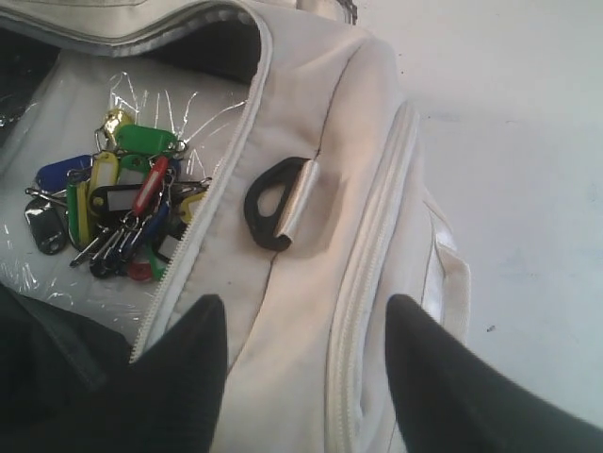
does the point at 208,133 sit closer to the lens than the point at 108,227 does
Reply YES or NO.
NO.

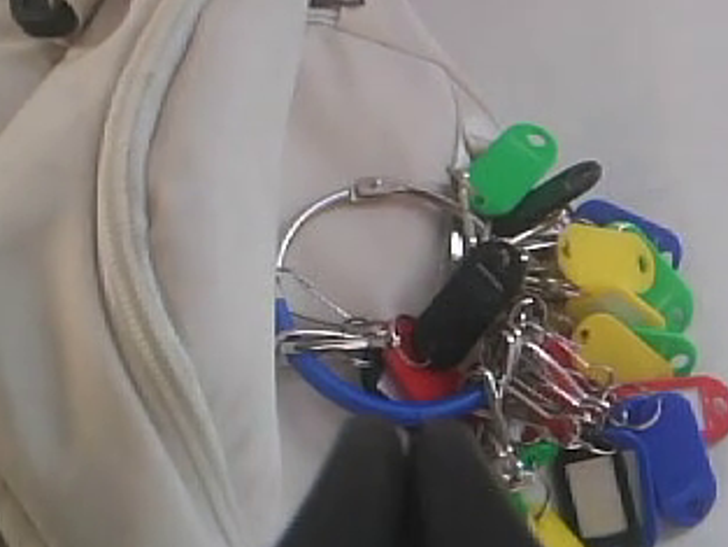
does the duffel bag located at 47,299 sit closer to the lens than the point at 498,357 does
Reply YES or NO.
YES.

